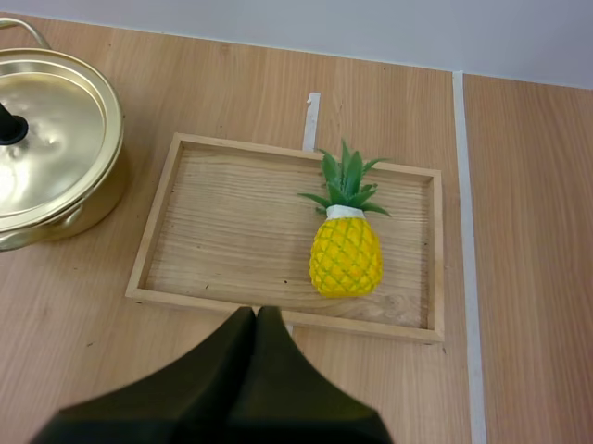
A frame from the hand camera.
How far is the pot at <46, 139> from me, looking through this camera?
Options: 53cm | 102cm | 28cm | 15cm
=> 28cm
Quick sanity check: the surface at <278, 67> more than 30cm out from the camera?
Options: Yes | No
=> Yes
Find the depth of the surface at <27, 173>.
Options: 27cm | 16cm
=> 27cm
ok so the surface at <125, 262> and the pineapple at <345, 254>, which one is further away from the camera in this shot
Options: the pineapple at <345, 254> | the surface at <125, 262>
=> the surface at <125, 262>
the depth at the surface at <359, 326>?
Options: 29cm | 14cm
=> 29cm
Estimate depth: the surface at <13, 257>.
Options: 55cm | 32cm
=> 32cm
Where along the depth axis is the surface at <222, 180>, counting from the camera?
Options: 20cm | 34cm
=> 34cm
